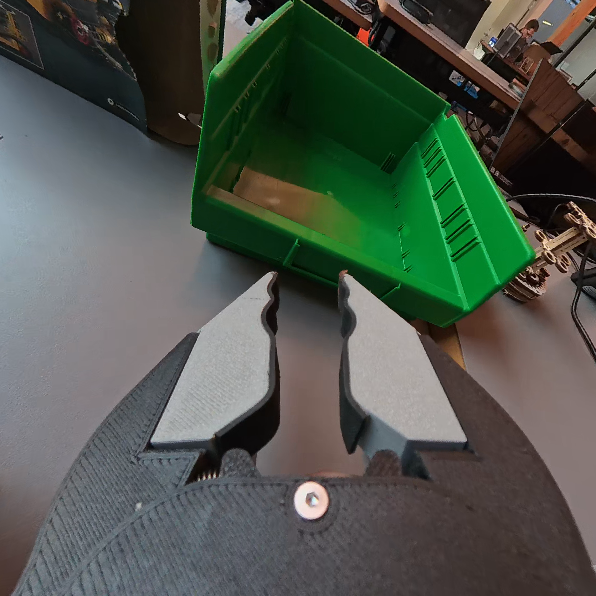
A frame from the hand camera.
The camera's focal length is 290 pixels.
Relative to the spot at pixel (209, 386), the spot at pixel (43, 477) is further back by 0.038 metres.
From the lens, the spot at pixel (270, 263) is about 0.220 metres away.
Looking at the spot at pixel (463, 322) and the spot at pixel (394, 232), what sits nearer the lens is the spot at pixel (463, 322).
